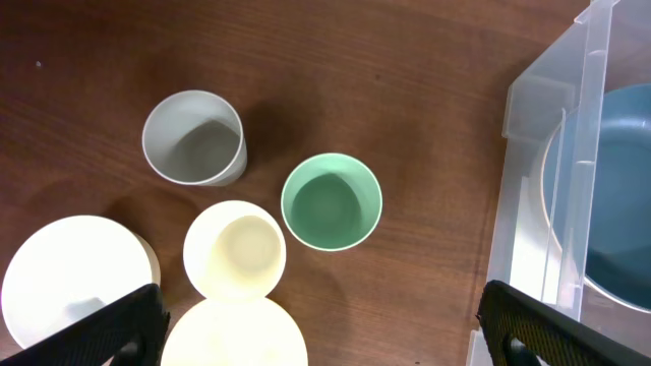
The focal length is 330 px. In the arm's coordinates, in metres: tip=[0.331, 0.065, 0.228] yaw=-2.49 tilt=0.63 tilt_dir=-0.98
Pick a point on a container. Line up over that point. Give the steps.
Container: pixel (595, 61)
Spot straight below the gripper: (315, 259)
Gap right in the picture ≈ 0.189 m
Gap up in the picture ≈ 0.139 m
Picture right, in the arm's axes = (cos(yaw), sin(yaw)) = (cos(-2.49), sin(-2.49)) = (-0.795, -0.606)
Picture up, in the arm's axes = (-sin(yaw), cos(yaw)) = (0.606, -0.795)
Move = gap right × picture right + gap up × picture up = 0.189 × (-0.795, -0.606) + 0.139 × (0.606, -0.795) = (-0.066, -0.225) m
New position = tip + move = (0.331, 0.065) + (-0.066, -0.225) = (0.265, -0.160) m
Length of the move = √((-0.066)² + (-0.225)²) = 0.234 m
Lined up already (within 0.02 m)? 0.234 ≥ 0.02, so no
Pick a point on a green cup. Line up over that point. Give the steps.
Green cup: pixel (331, 201)
Spot straight below the gripper: (315, 259)
Gap right in the picture ≈ 0.016 m
Gap up in the picture ≈ 0.057 m
Picture right, in the arm's axes = (cos(yaw), sin(yaw)) = (cos(-2.49), sin(-2.49)) = (-0.795, -0.606)
Picture up, in the arm's axes = (-sin(yaw), cos(yaw)) = (0.606, -0.795)
Move = gap right × picture right + gap up × picture up = 0.016 × (-0.795, -0.606) + 0.057 × (0.606, -0.795) = (0.022, -0.055) m
New position = tip + move = (0.331, 0.065) + (0.022, -0.055) = (0.353, 0.010) m
Length of the move = √(0.022² + (-0.055)²) = 0.059 m
Lined up already (within 0.02 m)? 0.059 ≥ 0.02, so no
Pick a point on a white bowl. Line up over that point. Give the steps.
White bowl: pixel (84, 260)
Spot straight below the gripper: (315, 259)
Gap right in the picture ≈ -0.222 m
Gap up in the picture ≈ -0.004 m
Picture right, in the arm's axes = (cos(yaw), sin(yaw)) = (cos(-2.49), sin(-2.49)) = (-0.795, -0.606)
Picture up, in the arm's axes = (-sin(yaw), cos(yaw)) = (0.606, -0.795)
Move = gap right × picture right + gap up × picture up = -0.222 × (-0.795, -0.606) + (-0.004) × (0.606, -0.795) = (0.174, 0.138) m
New position = tip + move = (0.331, 0.065) + (0.174, 0.138) = (0.505, 0.203) m
Length of the move = √(0.174² + 0.138²) = 0.222 m
Lined up already (within 0.02 m)? 0.222 ≥ 0.02, so no
